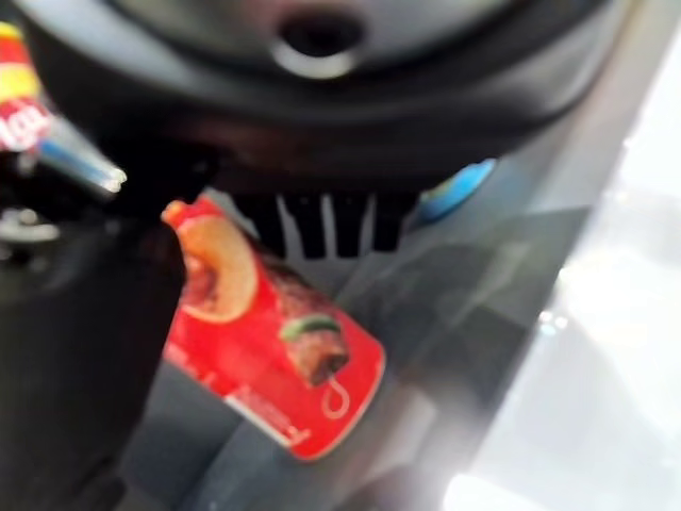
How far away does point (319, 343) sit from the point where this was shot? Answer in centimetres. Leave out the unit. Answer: 10.8
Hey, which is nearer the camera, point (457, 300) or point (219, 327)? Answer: point (219, 327)
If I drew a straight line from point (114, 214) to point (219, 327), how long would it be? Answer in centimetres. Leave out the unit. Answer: 4.8
